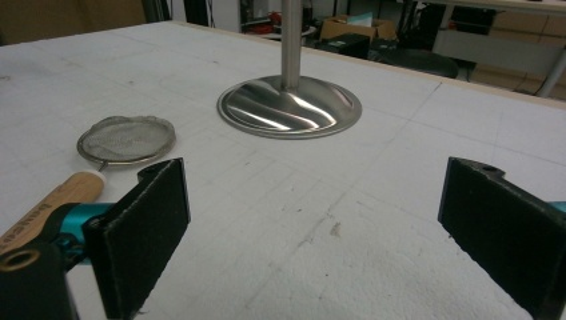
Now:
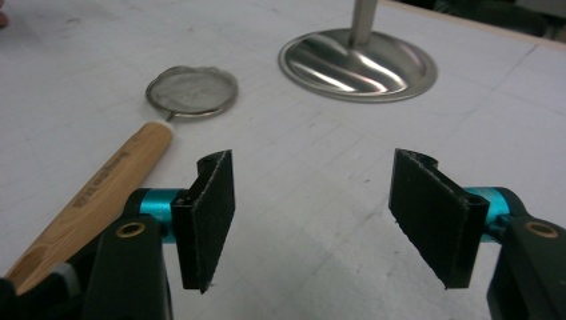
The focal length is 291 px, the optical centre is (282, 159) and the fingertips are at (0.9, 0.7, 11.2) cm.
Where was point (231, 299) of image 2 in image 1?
out of view
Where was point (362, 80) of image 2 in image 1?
[295, 119]
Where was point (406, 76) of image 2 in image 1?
[335, 113]
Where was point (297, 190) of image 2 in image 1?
[231, 225]
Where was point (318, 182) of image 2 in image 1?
[252, 216]
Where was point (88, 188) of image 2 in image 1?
out of view
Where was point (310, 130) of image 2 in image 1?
[245, 168]
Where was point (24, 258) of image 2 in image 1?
out of view
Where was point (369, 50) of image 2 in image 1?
[300, 92]
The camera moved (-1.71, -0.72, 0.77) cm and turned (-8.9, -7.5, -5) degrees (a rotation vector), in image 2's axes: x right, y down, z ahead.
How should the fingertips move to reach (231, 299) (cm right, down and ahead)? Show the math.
Same point in image 1: out of view, so can't triangulate
Estimated depth ≈ 12.0 cm
Right of the camera = (x - centre x) × depth / focal length = (231 - 282) × 12.0 / 291 = -2.1 cm
Down from the camera = (y - centre y) × depth / focal length = (299 - 159) × 12.0 / 291 = 5.8 cm
From the fingertips = (right, down, depth) - fingertips = (-2.1, 5.8, 12.0) - (0.9, 0.7, 11.2) = (-3.0, 5.1, 0.8) cm
Would the fingertips close on that exact spot? no
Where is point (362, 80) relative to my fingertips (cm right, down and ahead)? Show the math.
Same point in image 1: (295, 119)
Lens distortion: small
Corrected for the turn = (295, 119) rotated by (8.9, 7.5, 5) degrees = (340, 74)
Disparity in x = 340 - 362 = -22 px
Pixels from centre = 340 - 282 = 58 px
Depth = (focal length × move right - pixels from centre × move ahead) / disparity = (291 × (-1.71) - 58 × 0.77) / (-22) = (-497.61 - 44.66) / (-22) = -542.27 / (-22) = 24.6 cm
Right of the camera = (x - centre x) × depth / focal length = (362 - 282) × 24.6 / 291 = 6.8 cm
Down from the camera = (y - centre y) × depth / focal length = (80 - 159) × 24.6 / 291 = -6.7 cm
From the fingertips = (right, down, depth) - fingertips = (6.8, -6.7, 24.6) - (0.9, 0.7, 11.2) = (5.9, -7.4, 13.4) cm
Would the fingertips close on that exact spot? no
